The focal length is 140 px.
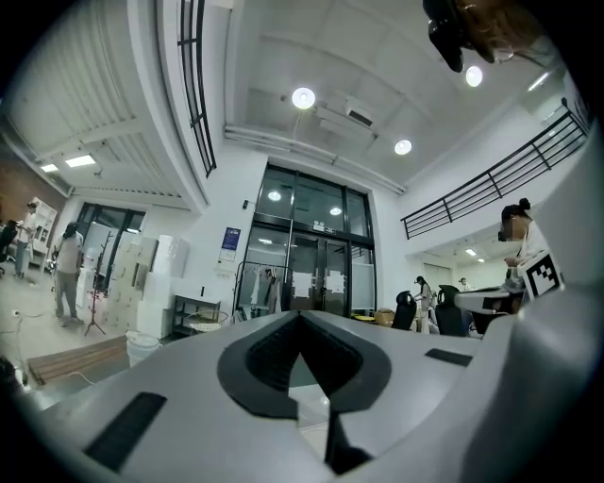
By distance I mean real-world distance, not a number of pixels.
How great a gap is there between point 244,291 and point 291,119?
454.0cm

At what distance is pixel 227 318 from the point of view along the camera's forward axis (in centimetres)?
209.6

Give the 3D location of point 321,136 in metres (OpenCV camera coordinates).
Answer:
(0.675, -3.179, 3.603)

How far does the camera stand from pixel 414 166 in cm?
376.5

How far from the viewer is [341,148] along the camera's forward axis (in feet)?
12.91

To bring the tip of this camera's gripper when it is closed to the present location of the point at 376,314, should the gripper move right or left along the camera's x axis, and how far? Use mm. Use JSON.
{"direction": "right", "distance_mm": 1736}

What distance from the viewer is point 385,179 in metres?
4.00

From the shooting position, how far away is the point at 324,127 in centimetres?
306.2

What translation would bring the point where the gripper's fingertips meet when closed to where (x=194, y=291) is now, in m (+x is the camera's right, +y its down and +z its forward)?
(-1.765, 0.753, 1.937)

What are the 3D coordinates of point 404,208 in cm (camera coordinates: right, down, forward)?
(371.4, -125.4, 425.9)

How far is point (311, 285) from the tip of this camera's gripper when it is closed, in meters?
3.03

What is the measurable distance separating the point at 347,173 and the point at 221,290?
455.9 cm

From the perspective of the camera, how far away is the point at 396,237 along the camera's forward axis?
3.91 metres

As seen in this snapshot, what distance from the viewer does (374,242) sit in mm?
3868

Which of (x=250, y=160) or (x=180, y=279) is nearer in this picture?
(x=180, y=279)

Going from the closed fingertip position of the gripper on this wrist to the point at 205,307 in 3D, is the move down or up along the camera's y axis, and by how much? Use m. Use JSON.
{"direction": "down", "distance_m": 0.905}

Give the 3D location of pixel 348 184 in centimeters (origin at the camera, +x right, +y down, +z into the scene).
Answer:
(158.4, -187.5, 417.5)

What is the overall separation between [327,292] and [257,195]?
264.3 cm

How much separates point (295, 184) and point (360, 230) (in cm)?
231.6

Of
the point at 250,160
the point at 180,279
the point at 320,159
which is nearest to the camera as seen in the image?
the point at 180,279

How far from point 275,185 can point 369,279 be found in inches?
139.40

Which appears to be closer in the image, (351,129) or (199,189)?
(199,189)

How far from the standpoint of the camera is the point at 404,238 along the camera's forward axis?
4037 mm

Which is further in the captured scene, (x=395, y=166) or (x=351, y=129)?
(x=395, y=166)

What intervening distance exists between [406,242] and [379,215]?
1.32 m

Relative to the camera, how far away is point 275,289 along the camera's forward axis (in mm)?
2357

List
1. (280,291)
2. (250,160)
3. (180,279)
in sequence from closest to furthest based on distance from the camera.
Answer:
1. (180,279)
2. (280,291)
3. (250,160)
